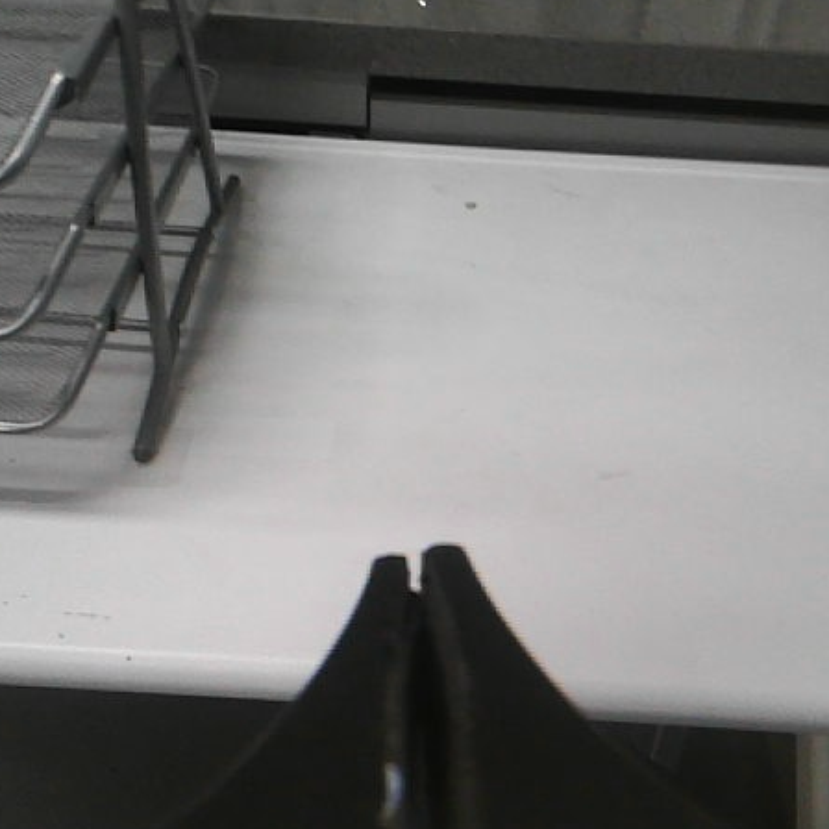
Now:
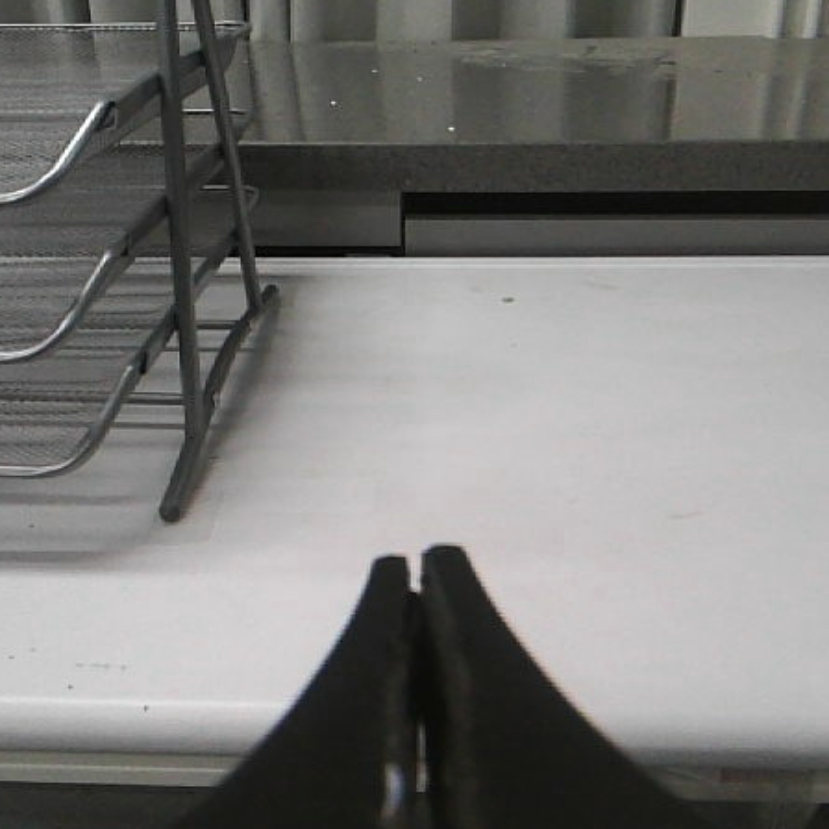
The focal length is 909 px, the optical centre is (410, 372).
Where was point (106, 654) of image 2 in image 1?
[91, 602]
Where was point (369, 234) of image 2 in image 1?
[335, 111]
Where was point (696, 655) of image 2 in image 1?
[608, 619]
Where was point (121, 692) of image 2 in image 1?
[107, 642]
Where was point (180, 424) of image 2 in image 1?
[148, 348]
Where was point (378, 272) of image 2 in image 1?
[342, 161]
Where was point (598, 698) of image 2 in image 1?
hidden
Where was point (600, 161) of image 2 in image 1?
[574, 58]
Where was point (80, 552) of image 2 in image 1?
[60, 492]
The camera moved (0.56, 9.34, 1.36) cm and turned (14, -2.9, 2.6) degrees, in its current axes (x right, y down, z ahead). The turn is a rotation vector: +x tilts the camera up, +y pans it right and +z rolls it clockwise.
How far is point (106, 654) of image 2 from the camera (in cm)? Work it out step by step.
Same point in image 1: (91, 602)
Lens distortion: small
With the camera's turn undone = (91, 602) rotated by (-14, 2.9, -2.6) degrees = (130, 868)
Shift in y = 868 - 654 = 214 px
Pixels from centre = 868 - 372 = 496 px
Depth = (focal length · move down - pixels from centre · move ahead) / shift = (909 · 9.34 - 496 · 1.36) / 214 = (8490.06 - 674.56) / 214 = 7815.5 / 214 = 36.5 cm
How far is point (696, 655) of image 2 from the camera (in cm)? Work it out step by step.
Same point in image 1: (608, 619)
Lens distortion: small
With the camera's turn undone = (608, 619) rotated by (-14, 2.9, -2.6) degrees = (698, 873)
Shift in y = 873 - 655 = 218 px
Pixels from centre = 873 - 372 = 501 px
Depth = (focal length · move down - pixels from centre · move ahead) / shift = (909 · 9.34 - 501 · 1.36) / 218 = (8490.06 - 681.36) / 218 = 7808.7 / 218 = 35.8 cm
